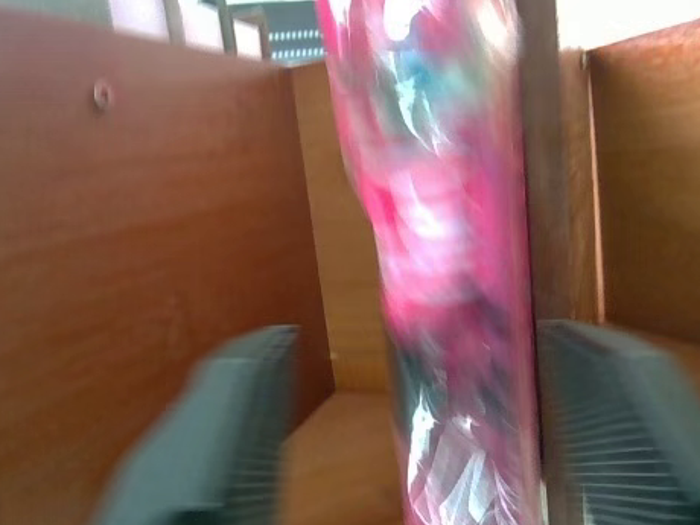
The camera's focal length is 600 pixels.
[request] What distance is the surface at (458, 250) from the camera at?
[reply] 10.6 cm
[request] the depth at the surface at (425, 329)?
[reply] 11.0 cm
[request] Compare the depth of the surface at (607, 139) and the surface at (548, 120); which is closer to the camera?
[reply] The surface at (548, 120)
